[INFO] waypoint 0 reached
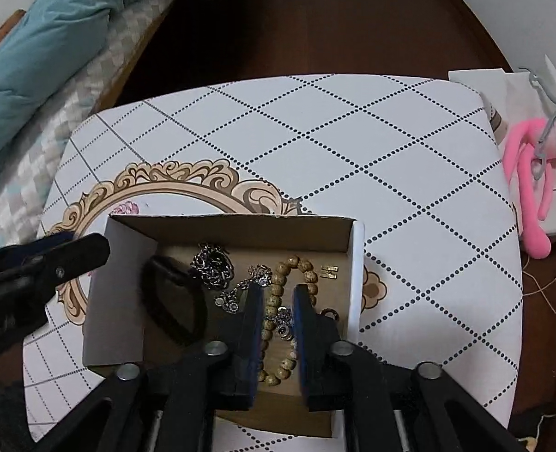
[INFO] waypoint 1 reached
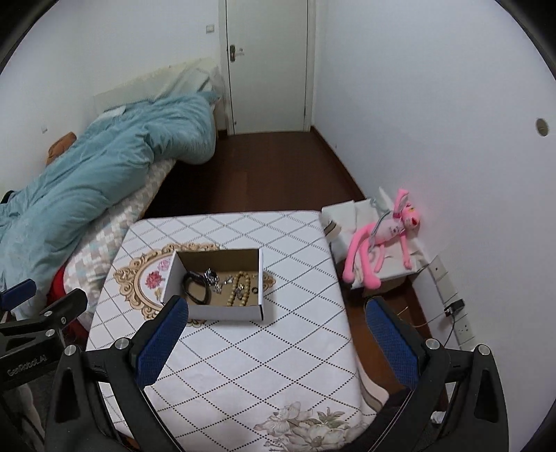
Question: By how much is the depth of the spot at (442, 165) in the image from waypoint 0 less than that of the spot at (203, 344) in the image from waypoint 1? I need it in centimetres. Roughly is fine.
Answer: 12 cm

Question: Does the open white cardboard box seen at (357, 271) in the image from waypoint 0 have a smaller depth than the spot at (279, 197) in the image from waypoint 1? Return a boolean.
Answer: True

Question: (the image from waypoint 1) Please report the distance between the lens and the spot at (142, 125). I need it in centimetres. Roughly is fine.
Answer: About 68 cm

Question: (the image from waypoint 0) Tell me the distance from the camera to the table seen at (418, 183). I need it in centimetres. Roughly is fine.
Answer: About 22 cm

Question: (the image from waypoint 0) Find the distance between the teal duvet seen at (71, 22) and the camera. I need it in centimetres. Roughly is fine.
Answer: About 30 cm

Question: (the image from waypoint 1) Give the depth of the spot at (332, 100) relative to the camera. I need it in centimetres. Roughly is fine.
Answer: About 145 cm

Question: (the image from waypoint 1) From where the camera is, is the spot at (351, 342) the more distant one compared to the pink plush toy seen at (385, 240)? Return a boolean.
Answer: False

